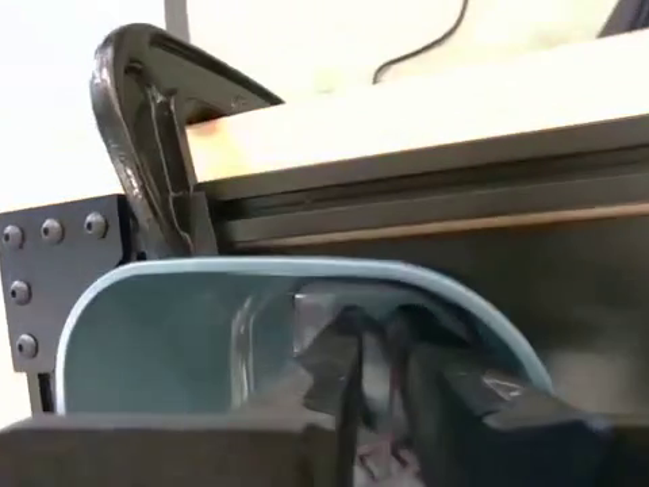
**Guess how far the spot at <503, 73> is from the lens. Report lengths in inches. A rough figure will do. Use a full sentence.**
The depth of the spot at <503, 73> is 4 in.

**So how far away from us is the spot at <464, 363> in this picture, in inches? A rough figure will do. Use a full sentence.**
Measured from the camera, the spot at <464, 363> is 3 in away.

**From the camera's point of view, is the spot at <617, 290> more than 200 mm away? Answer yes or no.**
no

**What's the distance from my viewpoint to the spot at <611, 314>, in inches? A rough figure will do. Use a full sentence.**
The camera sees the spot at <611, 314> at a depth of 4 in.

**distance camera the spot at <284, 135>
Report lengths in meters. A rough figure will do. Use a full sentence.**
Measured from the camera, the spot at <284, 135> is 0.13 m away.

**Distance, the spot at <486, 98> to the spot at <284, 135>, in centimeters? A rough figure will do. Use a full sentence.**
The distance from the spot at <486, 98> to the spot at <284, 135> is 6 cm.

